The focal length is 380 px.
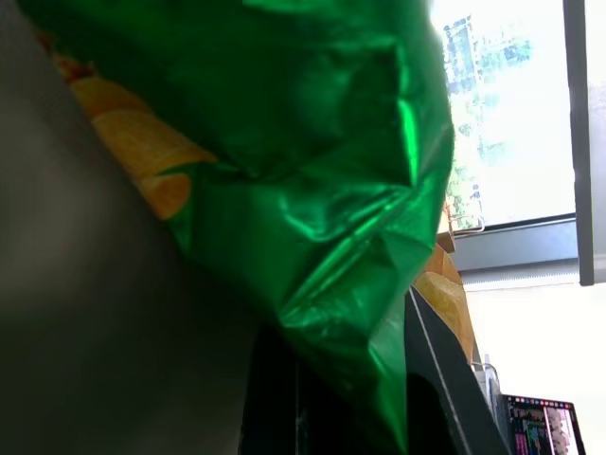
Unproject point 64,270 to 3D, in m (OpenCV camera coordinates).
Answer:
(-0.043, 0.008, 0.068)

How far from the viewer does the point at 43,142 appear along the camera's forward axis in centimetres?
6.6

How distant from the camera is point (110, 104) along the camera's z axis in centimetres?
6.8

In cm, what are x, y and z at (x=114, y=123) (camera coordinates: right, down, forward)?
(-3.4, -1.9, 6.8)

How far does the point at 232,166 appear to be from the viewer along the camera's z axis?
66mm

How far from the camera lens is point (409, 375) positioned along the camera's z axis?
0.206 feet

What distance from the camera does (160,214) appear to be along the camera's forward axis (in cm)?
6.7

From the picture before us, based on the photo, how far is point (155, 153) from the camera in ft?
0.218

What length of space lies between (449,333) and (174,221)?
55mm

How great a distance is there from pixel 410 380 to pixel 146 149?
6.1 cm

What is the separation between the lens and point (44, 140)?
6.6cm

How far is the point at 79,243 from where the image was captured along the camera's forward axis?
69 mm

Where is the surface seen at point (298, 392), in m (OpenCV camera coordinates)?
(0.000, 0.027, 0.061)

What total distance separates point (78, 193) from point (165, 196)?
1.9 cm

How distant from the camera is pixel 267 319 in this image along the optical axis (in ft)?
0.213
